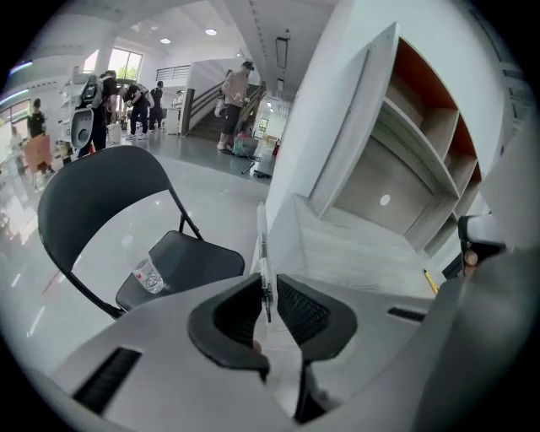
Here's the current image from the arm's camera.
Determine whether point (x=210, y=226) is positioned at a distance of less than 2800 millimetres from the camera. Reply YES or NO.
YES
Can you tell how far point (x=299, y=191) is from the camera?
around 45 centimetres
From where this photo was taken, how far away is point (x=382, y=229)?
around 44 centimetres
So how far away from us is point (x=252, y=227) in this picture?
around 134 centimetres
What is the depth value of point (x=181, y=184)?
around 158 centimetres
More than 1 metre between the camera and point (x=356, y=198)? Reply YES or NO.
NO
